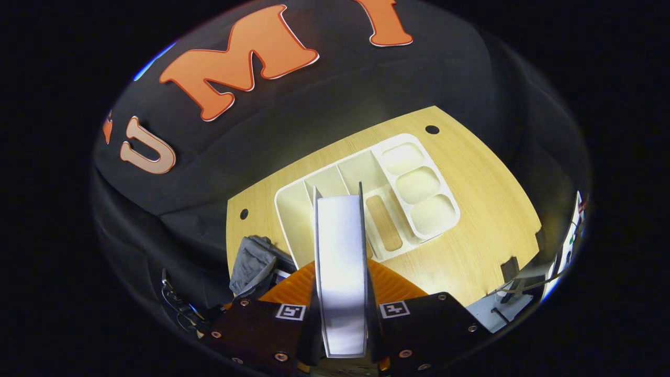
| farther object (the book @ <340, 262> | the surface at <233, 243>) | The surface at <233, 243> |
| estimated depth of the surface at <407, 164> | 316 millimeters |
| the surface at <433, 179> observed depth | 288 millimeters |
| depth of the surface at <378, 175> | 405 millimeters |
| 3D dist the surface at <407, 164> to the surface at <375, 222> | 204 millimeters |
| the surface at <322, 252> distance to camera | 110 millimeters |
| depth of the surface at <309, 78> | 332 millimeters |
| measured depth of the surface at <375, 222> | 439 millimeters |
